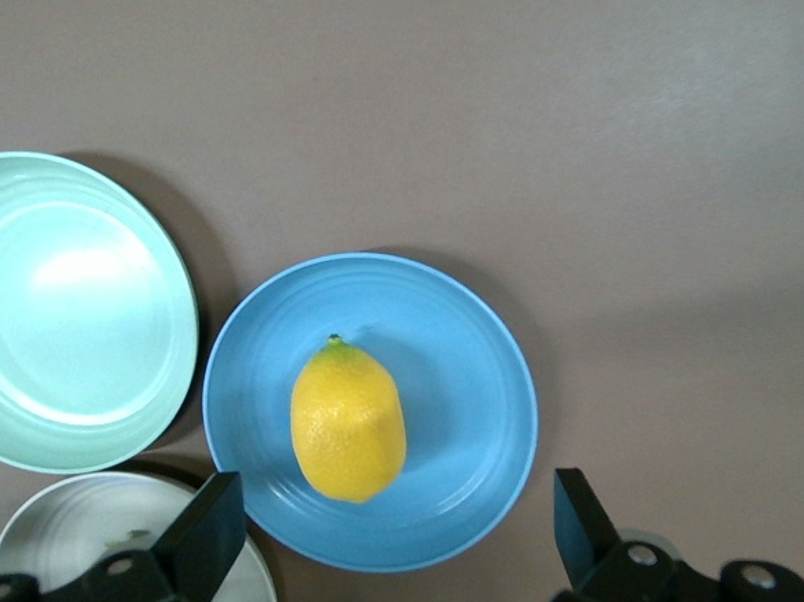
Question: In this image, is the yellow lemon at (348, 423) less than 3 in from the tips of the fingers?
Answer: No.

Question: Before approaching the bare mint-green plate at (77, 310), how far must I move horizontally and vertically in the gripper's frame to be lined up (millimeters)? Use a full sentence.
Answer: The alignment correction needed for the bare mint-green plate at (77, 310) in the gripper's own frame is 207 mm to the left and 25 mm up.

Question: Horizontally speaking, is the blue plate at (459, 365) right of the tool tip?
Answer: Yes.

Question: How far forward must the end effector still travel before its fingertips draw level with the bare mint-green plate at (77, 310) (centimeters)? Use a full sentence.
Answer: The remaining forward travel before the fingers are even with the bare mint-green plate at (77, 310) is 16.4 cm.

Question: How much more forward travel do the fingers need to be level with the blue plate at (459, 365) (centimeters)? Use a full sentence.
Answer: The axial distance from the jaws to the blue plate at (459, 365) is 14.7 cm.

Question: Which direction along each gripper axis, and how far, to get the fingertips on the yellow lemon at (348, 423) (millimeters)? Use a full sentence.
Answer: The TCP reaches the yellow lemon at (348, 423) after a tool-frame translation of 32 mm to the left, 23 mm down and 102 mm forward.

